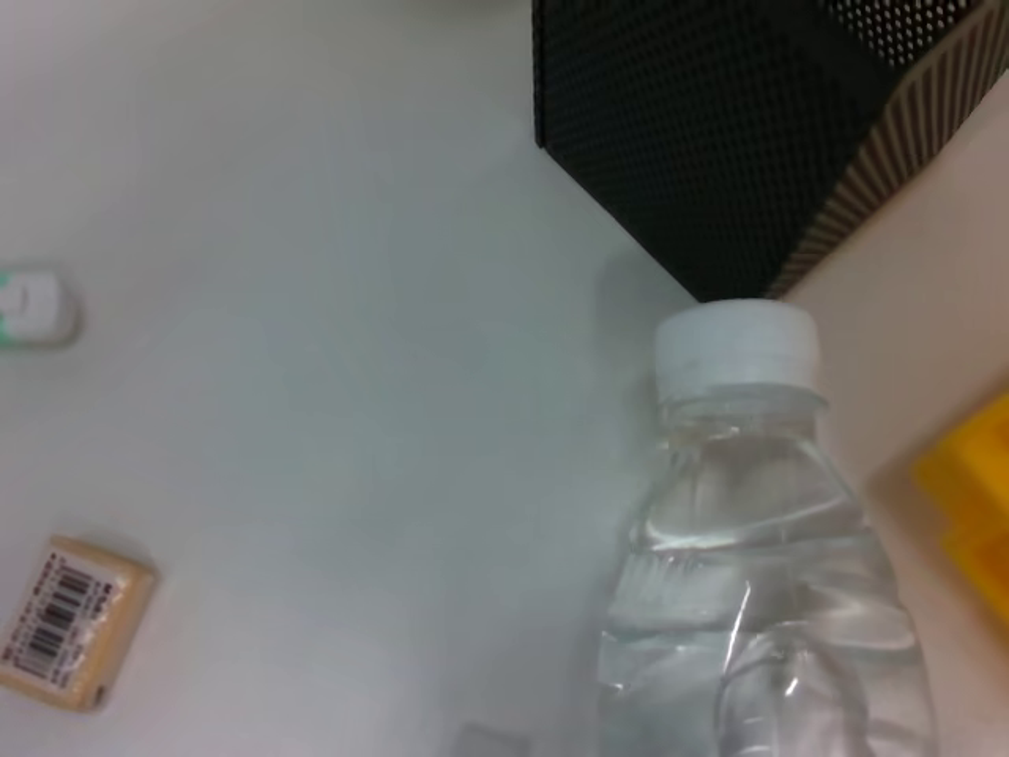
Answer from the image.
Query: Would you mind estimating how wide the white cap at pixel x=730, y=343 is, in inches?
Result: About 0.6 inches.
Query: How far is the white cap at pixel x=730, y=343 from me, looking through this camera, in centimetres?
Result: About 18.4 centimetres.
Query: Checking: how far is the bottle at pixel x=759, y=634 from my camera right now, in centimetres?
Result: About 18.4 centimetres.
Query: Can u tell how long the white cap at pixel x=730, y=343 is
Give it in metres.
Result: About 0.031 metres.
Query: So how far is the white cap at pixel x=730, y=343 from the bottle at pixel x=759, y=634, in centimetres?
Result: About 5.6 centimetres.
